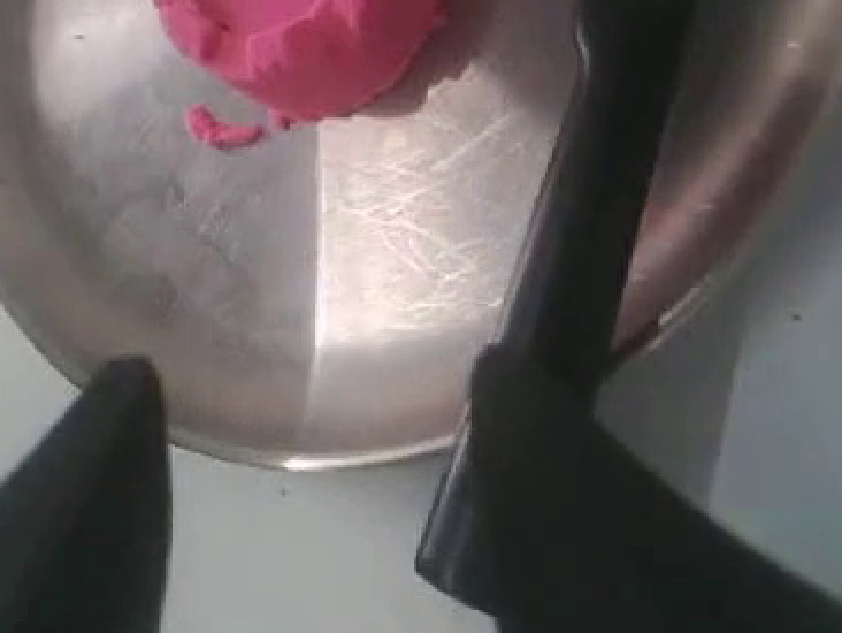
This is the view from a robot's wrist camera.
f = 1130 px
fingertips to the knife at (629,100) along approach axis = 100 mm
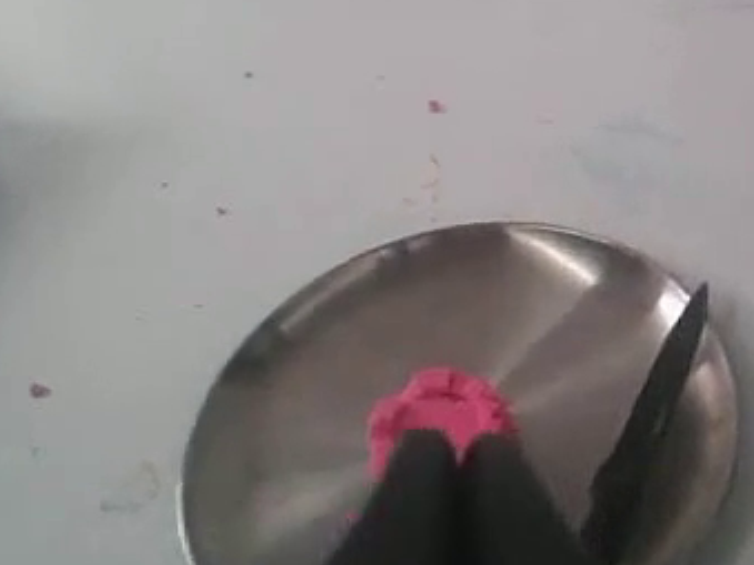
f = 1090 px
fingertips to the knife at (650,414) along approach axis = 343 mm
